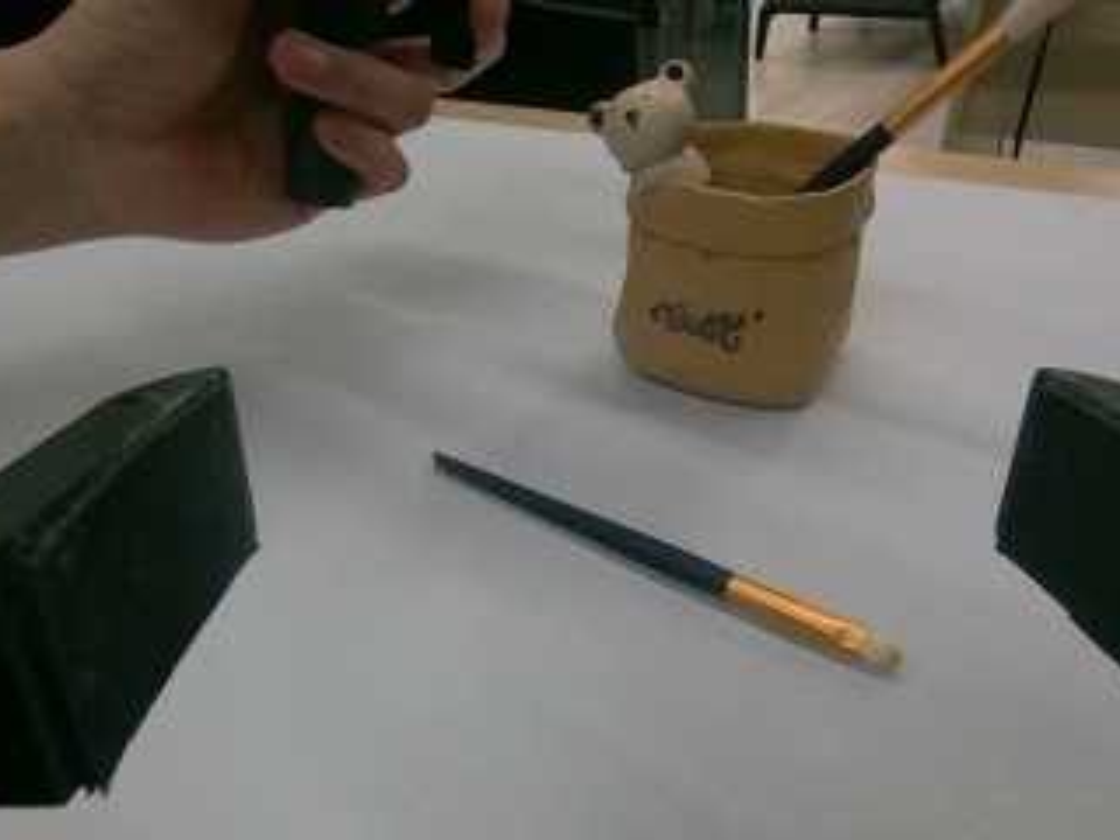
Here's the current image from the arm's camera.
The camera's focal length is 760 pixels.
A grasp on the tan bag-shaped holder requires a jaw opening of about 3 inches.
Measured from the camera, the tan bag-shaped holder is 9 inches away.
